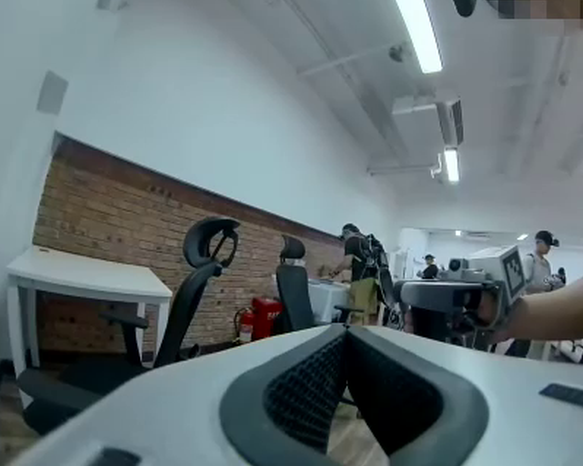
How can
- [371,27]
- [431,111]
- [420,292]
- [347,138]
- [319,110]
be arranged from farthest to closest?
[347,138] → [319,110] → [431,111] → [371,27] → [420,292]

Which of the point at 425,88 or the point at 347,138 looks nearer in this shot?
the point at 425,88

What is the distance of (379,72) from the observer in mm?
2075

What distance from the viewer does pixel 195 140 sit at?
1.652m

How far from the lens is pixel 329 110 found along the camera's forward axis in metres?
2.828

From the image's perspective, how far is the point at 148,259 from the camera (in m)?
1.591

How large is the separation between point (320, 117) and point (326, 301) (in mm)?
2329

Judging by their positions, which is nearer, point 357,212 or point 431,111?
point 431,111

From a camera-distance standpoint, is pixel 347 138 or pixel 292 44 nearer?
pixel 292 44

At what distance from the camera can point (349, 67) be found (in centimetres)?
215.3

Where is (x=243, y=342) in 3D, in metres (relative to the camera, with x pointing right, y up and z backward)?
(-0.514, -1.100, -2.170)

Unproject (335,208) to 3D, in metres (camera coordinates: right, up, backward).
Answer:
(0.636, 0.366, -3.177)

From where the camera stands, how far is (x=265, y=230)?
7.837ft

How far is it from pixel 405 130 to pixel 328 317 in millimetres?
2446

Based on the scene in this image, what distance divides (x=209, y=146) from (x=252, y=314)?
5.299ft

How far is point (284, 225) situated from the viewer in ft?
8.496

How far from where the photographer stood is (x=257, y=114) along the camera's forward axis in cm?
202.6

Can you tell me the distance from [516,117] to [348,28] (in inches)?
107.10

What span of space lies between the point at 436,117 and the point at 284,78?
5.854 feet

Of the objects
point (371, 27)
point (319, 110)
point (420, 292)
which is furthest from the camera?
point (319, 110)

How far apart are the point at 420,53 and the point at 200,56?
1.842m

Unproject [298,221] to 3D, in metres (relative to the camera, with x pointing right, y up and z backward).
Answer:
(0.084, 0.139, -2.640)

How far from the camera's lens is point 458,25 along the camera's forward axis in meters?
1.175
